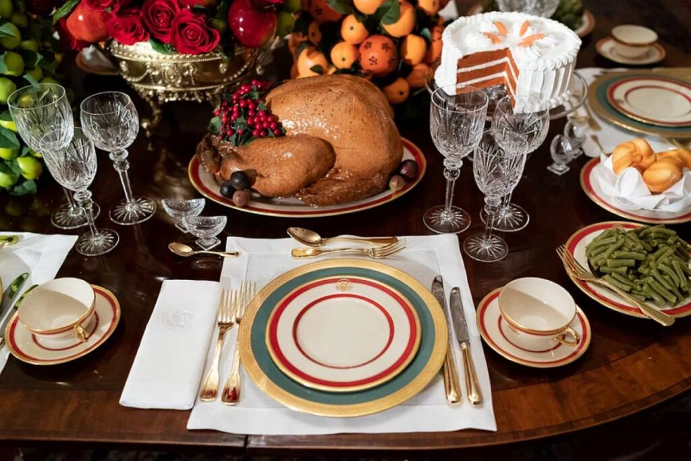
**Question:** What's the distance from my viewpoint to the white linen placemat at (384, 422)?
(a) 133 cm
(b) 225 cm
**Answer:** (a) 133 cm

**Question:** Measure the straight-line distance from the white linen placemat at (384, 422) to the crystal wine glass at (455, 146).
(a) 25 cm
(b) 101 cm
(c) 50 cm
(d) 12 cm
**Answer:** (c) 50 cm

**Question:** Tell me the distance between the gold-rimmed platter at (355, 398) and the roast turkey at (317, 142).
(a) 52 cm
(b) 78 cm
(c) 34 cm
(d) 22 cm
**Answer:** (a) 52 cm

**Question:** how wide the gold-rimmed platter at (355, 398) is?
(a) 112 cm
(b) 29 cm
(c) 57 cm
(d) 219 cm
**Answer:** (b) 29 cm

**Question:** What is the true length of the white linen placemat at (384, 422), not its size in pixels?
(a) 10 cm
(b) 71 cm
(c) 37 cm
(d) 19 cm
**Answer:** (c) 37 cm

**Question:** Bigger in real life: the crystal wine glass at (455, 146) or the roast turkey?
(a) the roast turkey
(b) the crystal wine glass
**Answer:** (a) the roast turkey

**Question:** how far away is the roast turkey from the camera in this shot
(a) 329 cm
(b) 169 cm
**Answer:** (b) 169 cm

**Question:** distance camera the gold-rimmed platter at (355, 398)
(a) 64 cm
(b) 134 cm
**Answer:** (b) 134 cm

